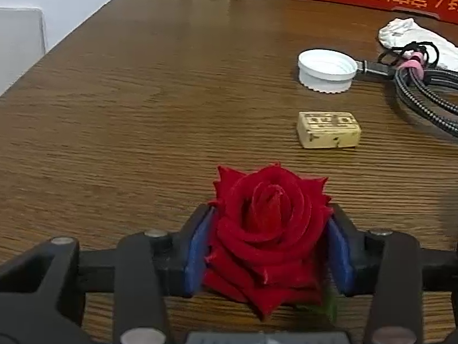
The white cap near 327,72 stays put while the rose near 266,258 is moved to it. Is that move closer to the camera or farther from the camera?
farther
can you tell me if the rose is down or up from the white cap near 327,72 in the picture?
down
If the fingers spread to 2 cm, is the white cap near 327,72 too wide for them? (Y/N)
Y
